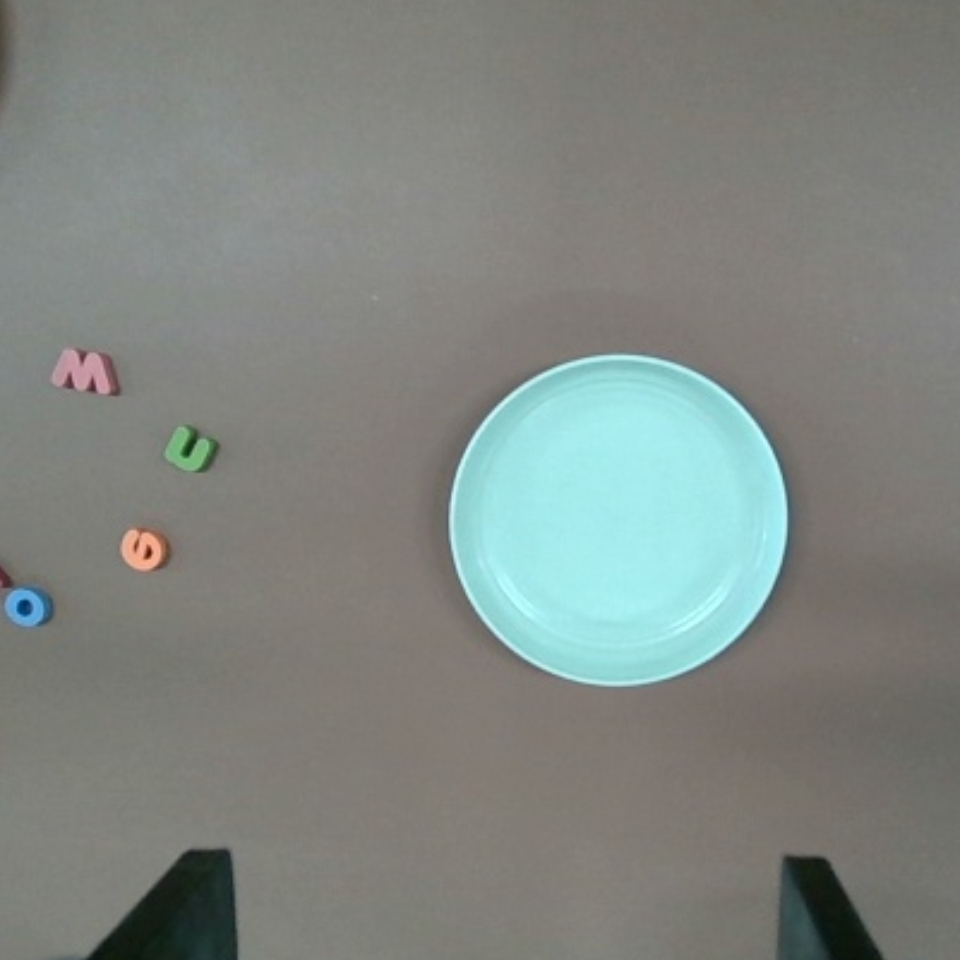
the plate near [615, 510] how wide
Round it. 20 cm
